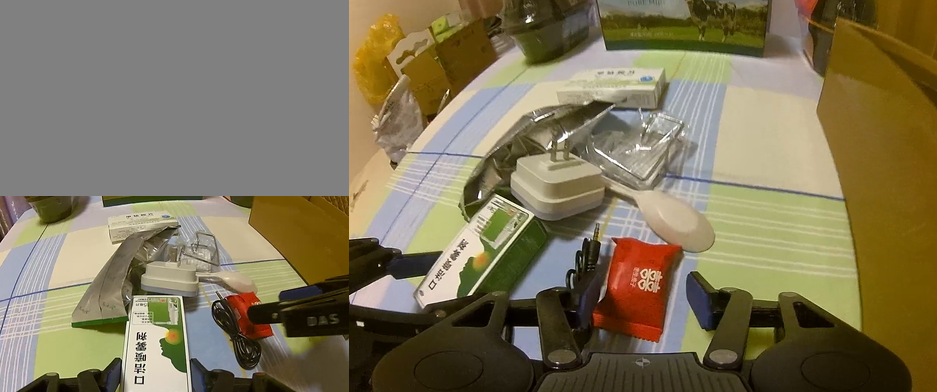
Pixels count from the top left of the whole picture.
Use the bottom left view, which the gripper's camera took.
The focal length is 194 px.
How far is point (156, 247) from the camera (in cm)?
24.2
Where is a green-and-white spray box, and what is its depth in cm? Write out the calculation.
Location: (156, 350)
Edges: (123, 355), (189, 355)
Span in the image = 189 − 123 = 66 px
Actual span ≈ 5.2 cm
Depth = focal length × actual span ÷ span in the image = 194 × 5.2 ÷ 66 = 15.3 cm
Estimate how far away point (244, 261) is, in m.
0.287
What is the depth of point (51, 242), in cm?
32.5
